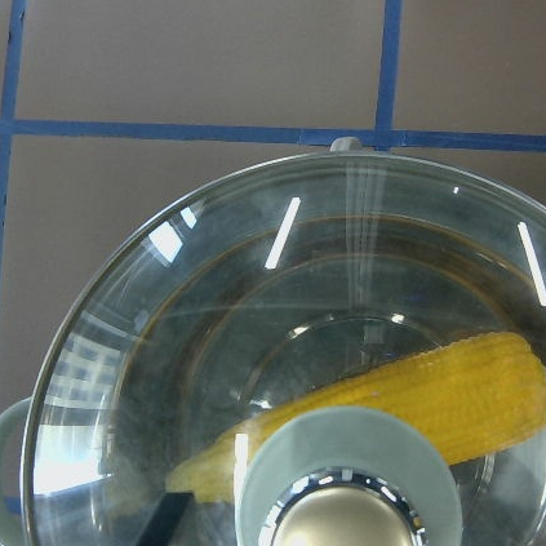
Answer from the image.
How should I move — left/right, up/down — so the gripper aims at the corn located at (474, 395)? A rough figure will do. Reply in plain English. Lining the jaws up with the corn located at (474, 395) requires a translation of 5 centimeters right and 0 centimeters up.
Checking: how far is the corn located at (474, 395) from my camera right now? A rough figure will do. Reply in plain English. The camera's distance to the corn located at (474, 395) comes out to 25 centimeters.
